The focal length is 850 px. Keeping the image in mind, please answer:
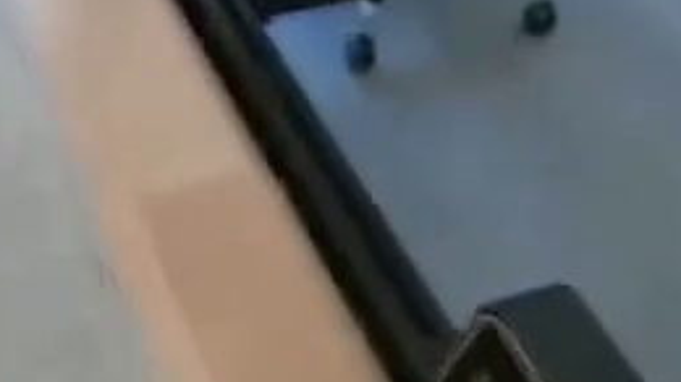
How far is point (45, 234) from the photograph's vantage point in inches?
11.51

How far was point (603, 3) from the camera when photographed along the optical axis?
1.890 m

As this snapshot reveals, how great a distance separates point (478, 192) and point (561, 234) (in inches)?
5.75

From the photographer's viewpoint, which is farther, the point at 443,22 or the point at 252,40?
the point at 443,22

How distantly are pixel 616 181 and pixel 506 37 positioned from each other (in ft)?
1.310

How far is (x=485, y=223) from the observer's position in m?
1.381

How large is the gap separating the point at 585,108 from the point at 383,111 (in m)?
0.376

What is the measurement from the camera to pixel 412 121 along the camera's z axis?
1526 mm

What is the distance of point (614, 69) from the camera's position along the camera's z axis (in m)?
1.726

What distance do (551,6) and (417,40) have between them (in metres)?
0.320

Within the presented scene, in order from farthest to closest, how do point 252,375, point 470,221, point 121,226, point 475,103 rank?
point 475,103, point 470,221, point 121,226, point 252,375

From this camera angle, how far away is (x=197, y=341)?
0.894ft

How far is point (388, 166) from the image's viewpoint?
1435mm

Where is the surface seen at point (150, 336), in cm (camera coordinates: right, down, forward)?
(-6.2, 4.8, 27.1)

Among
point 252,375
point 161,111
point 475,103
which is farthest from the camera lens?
point 475,103

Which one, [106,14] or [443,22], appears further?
[443,22]

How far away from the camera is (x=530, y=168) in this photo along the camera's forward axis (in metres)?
1.486

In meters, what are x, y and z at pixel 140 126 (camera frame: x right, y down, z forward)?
(-0.082, -0.026, 0.343)

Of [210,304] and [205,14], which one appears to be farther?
[205,14]

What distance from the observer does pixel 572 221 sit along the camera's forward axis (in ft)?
4.646

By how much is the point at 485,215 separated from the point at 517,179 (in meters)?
0.110

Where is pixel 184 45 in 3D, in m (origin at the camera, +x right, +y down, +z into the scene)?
(-0.071, -0.064, 0.386)

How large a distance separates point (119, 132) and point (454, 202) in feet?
3.600
